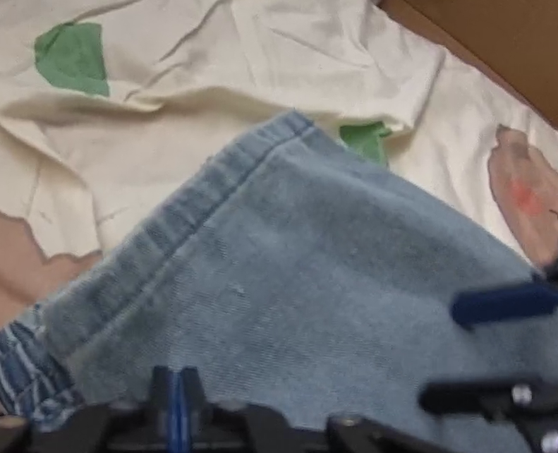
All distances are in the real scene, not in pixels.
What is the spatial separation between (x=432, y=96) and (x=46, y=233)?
0.336 m

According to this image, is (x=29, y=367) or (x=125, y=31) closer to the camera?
(x=29, y=367)

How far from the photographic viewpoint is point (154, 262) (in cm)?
17.3

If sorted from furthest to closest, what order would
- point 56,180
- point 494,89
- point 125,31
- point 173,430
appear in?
point 494,89
point 125,31
point 56,180
point 173,430

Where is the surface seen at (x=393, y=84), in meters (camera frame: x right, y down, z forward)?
(0.093, -0.110, 0.393)

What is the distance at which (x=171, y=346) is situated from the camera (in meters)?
0.165

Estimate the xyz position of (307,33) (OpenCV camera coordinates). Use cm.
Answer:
(2.7, -14.8, 38.6)

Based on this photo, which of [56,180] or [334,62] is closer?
[56,180]

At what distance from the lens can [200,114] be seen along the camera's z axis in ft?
0.957

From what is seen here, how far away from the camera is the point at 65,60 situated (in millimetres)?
267

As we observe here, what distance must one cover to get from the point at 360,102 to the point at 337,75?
0.034m

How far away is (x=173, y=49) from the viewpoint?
0.310m

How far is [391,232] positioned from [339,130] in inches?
4.56

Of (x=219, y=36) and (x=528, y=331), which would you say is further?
(x=219, y=36)

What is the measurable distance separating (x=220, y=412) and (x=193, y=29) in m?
0.286

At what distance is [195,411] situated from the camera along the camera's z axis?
0.106m

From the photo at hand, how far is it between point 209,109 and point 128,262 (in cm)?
15.2

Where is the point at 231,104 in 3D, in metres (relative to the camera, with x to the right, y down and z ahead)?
(-0.026, -0.072, 0.301)

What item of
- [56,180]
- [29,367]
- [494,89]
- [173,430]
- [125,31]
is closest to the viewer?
[173,430]

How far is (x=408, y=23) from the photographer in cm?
59.2

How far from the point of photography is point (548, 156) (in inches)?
18.23

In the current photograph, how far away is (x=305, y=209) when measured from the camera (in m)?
0.216

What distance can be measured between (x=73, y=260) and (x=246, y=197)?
0.077 meters
